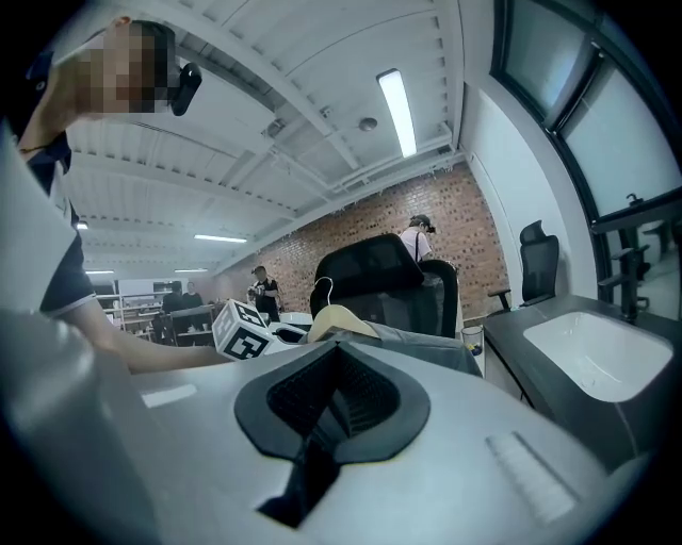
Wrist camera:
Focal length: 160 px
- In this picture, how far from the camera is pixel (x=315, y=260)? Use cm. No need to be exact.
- ~324 centimetres.
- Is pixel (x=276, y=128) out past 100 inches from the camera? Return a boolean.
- False
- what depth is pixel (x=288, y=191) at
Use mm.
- ~2759 millimetres.
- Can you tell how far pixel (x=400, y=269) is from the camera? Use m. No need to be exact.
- ~0.43 metres.
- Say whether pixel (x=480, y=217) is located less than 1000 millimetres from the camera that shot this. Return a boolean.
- False
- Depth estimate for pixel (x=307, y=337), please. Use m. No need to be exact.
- ~0.33 metres.
